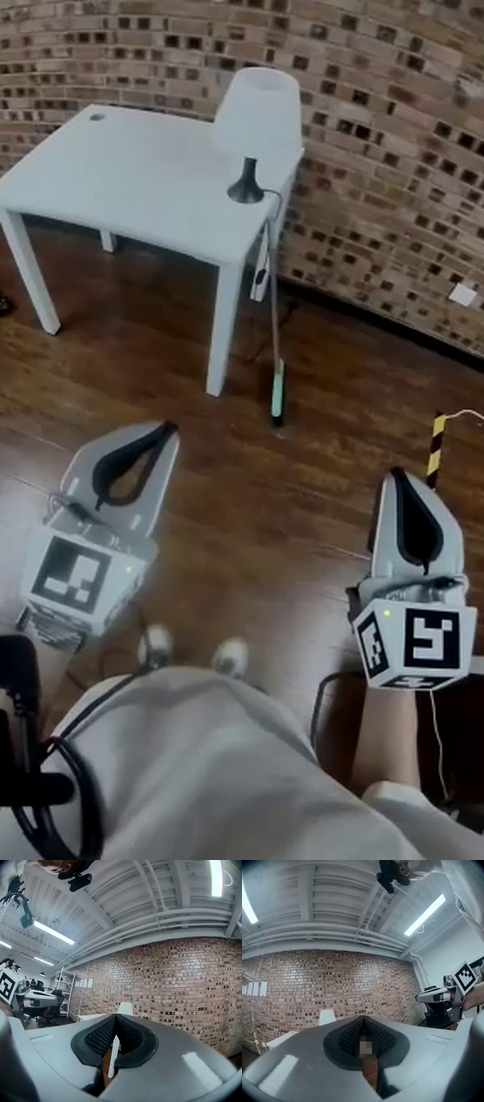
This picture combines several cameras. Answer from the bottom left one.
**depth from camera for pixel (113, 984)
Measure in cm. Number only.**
162.8

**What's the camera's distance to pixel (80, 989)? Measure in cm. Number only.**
229.8

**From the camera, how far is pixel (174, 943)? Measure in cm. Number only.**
115.0

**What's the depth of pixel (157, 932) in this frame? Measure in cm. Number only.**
139.0

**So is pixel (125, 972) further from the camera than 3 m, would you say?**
No

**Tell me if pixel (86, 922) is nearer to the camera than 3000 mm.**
Yes

